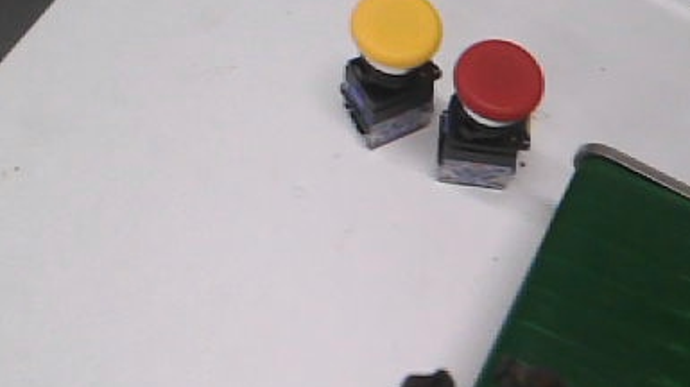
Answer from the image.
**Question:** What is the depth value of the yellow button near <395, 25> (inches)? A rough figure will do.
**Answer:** The camera is 14 inches from the yellow button near <395, 25>.

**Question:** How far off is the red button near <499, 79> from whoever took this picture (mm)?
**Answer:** I'd say 360 millimeters.

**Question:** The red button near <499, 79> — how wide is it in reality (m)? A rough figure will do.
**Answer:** About 0.04 meters across.

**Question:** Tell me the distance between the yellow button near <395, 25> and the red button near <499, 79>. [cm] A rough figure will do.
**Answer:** 5 centimeters

